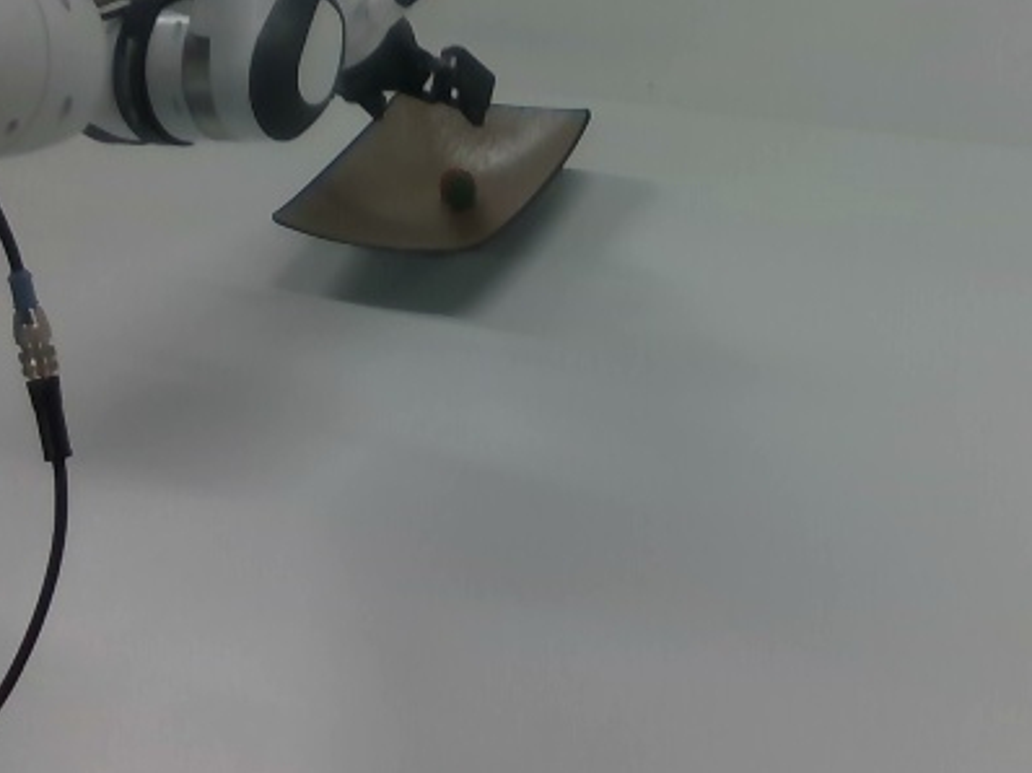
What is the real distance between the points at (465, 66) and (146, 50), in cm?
27.0
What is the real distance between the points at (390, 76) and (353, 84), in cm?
2.7
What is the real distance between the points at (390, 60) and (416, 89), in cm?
5.9
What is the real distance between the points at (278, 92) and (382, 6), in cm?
14.4
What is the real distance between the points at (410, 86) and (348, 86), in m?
0.06
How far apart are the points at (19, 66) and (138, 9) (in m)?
0.28
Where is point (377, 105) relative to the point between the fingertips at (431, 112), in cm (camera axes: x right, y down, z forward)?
-4.6, -0.7, 0.4
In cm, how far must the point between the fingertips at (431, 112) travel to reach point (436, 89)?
7.3
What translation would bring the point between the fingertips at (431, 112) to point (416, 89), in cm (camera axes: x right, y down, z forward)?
-0.3, -1.4, -8.5
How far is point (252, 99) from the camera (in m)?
0.99
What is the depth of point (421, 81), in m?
1.21
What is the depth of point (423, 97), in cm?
122.2
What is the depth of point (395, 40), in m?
1.16
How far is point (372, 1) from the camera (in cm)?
110.1
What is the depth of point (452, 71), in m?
1.19
